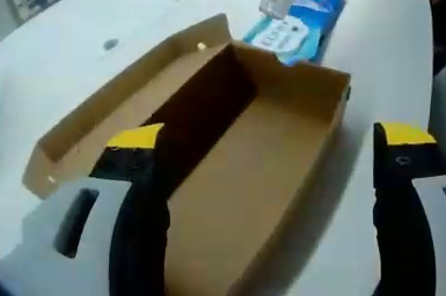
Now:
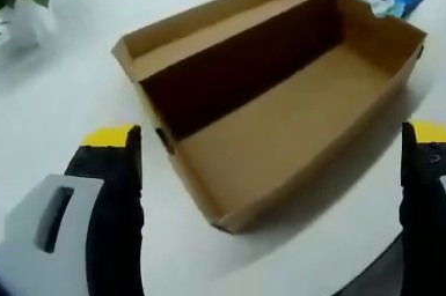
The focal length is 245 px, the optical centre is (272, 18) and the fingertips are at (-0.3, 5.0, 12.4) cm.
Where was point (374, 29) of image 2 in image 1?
[288, 78]
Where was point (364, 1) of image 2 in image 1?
[267, 51]
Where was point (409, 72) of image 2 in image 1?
[342, 114]
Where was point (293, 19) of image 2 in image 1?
[195, 86]
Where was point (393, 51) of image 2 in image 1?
[318, 98]
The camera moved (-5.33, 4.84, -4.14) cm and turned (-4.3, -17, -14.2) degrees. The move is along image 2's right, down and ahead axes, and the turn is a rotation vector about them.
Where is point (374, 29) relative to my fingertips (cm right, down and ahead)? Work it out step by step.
Same point in image 1: (288, 78)
Lens distortion: small
Without the rotation = (288, 78) rotated by (4.3, 17, 14.2) degrees = (349, 73)
Disparity in y = 73 - 29 = 44 px
Pixels from centre = 73 - 18 = 55 px
Depth = (focal length · move down - pixels from centre · move ahead) / disparity = (245 · 4.84 - 55 · (-4.14)) / 44 = (1185.8 - (-227.7)) / 44 = 1413.5 / 44 = 32.1 cm
Right of the camera ≈ 14.3 cm
Down from the camera ≈ 1.5 cm
Offset = (right, down, depth) - fingertips = (14.3, 1.5, 32.1) - (-0.3, 5.0, 12.4) = (14.6, -3.5, 19.7) cm
Between the fingers? no
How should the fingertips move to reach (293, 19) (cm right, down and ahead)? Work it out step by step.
Same point in image 1: (195, 86)
Lens distortion: too large to triangulate
Depth ≈ 31.4 cm
Right of the camera ≈ 2.8 cm
Down from the camera ≈ 0.0 cm
Offset = (right, down, depth) - fingertips = (2.8, 0.0, 31.4) - (-0.3, 5.0, 12.4) = (3.1, -5.0, 19.0) cm
Between the fingers? no
